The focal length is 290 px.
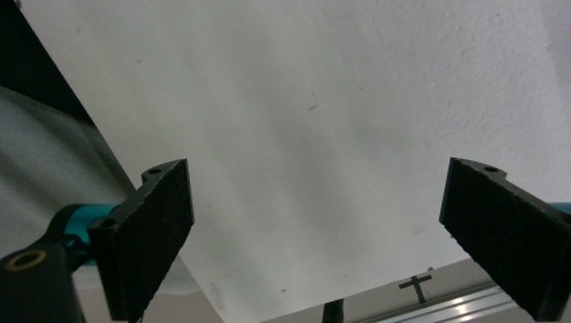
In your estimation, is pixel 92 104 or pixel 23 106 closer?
pixel 92 104

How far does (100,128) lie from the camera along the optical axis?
0.138m

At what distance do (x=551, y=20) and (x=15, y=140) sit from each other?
351 mm

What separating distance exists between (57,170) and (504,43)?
1.046 feet

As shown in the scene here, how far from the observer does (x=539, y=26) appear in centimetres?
11.7

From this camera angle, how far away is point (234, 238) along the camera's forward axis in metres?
0.151

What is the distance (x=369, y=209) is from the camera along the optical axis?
143mm

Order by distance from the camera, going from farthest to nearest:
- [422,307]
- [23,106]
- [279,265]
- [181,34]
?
[422,307] > [23,106] > [279,265] > [181,34]

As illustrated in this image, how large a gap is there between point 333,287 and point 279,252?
0.036m

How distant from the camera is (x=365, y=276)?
0.506 ft

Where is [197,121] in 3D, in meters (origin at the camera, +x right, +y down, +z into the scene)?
(-0.040, -0.018, 0.134)

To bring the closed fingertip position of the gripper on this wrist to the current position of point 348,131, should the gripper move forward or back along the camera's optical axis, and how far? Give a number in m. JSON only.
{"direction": "forward", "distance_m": 0.020}

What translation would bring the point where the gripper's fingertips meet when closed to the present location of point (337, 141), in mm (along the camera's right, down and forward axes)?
(15, -15, 22)

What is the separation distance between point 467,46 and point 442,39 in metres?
0.011

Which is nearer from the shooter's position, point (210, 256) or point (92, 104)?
point (92, 104)

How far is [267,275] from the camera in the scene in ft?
0.513

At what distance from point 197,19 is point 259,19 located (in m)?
0.026

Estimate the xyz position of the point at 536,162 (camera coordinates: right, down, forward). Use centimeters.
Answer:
(11.5, 0.0, 13.3)

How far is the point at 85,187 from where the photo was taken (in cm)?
25.8

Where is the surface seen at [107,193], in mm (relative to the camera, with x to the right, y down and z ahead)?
(-162, 29, 265)

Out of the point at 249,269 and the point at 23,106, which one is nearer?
the point at 249,269

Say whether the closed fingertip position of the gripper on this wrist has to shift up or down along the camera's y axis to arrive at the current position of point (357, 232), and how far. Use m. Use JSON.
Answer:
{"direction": "down", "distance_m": 0.029}

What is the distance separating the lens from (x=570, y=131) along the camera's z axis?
0.422 ft

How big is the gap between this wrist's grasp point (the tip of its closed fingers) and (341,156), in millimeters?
30

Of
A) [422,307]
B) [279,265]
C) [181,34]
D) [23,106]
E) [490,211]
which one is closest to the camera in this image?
[490,211]

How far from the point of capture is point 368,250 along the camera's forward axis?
149 millimetres

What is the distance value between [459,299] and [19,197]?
817 millimetres
